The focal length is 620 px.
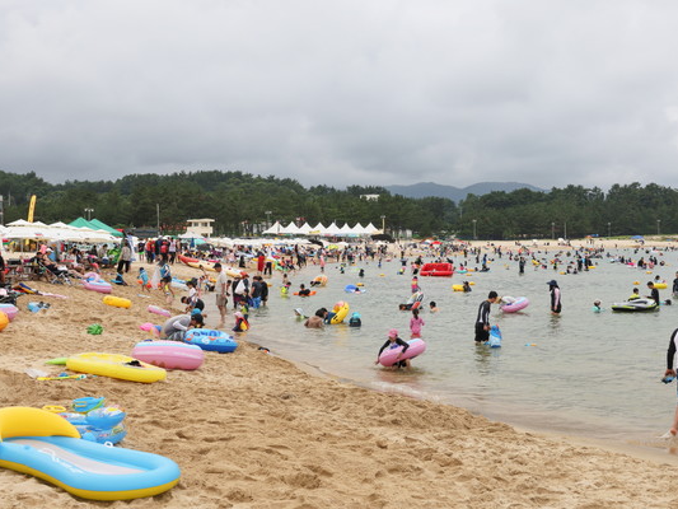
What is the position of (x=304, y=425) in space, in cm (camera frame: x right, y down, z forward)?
(-39, 192, 692)

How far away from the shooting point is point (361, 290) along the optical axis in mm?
33132

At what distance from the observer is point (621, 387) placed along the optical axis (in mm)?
11371

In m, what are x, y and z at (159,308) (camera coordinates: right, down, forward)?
(-5.24, 1.58, 18.02)

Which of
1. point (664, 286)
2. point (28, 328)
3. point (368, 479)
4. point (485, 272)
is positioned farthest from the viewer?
point (485, 272)

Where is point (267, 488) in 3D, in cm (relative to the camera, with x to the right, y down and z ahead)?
(-56, 183, 483)

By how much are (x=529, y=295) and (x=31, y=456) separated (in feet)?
99.4

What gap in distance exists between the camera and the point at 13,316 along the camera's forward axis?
11983mm

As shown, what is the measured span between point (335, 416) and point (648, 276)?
47522 millimetres

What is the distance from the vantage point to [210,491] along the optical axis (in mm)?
4624

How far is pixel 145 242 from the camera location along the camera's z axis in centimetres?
4462

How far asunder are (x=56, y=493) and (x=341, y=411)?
4365 mm

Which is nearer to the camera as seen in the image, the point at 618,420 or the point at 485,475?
the point at 485,475

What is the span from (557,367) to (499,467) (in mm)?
8063

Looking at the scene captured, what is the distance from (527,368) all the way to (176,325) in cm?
736

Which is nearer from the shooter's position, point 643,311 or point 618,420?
point 618,420

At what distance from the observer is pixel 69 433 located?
4981 millimetres

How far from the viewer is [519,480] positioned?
567 cm

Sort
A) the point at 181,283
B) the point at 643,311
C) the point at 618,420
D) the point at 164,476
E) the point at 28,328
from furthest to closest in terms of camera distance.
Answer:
the point at 181,283 > the point at 643,311 > the point at 28,328 > the point at 618,420 > the point at 164,476

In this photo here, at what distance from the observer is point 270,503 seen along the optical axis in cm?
456

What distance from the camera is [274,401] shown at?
8.12m

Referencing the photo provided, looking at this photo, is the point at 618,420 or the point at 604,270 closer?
the point at 618,420

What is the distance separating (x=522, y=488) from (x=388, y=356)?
7.23 metres
